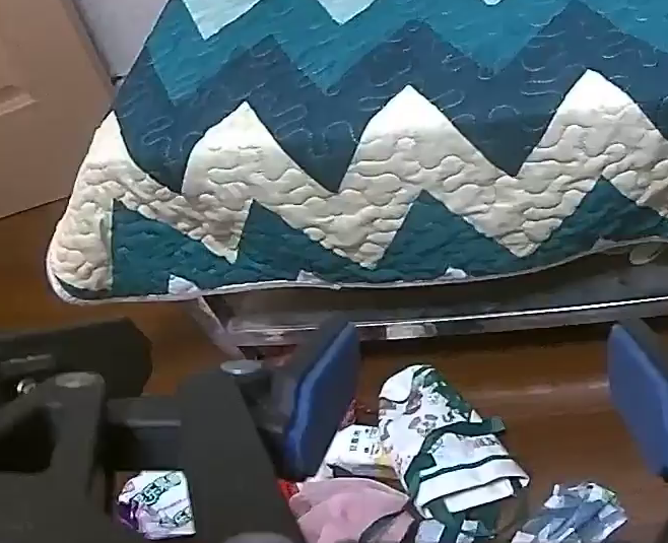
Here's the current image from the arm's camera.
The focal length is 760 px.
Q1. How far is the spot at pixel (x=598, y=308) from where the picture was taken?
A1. I'd estimate 74.9 centimeters.

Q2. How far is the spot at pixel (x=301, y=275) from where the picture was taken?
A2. I'd estimate 74.1 centimeters.

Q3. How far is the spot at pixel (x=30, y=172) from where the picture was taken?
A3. I'd estimate 124.4 centimeters.

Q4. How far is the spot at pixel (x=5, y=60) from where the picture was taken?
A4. I'd estimate 108.2 centimeters.

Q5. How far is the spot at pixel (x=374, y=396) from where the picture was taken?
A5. I'd estimate 87.2 centimeters.

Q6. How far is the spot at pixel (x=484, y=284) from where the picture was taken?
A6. I'd estimate 79.1 centimeters.

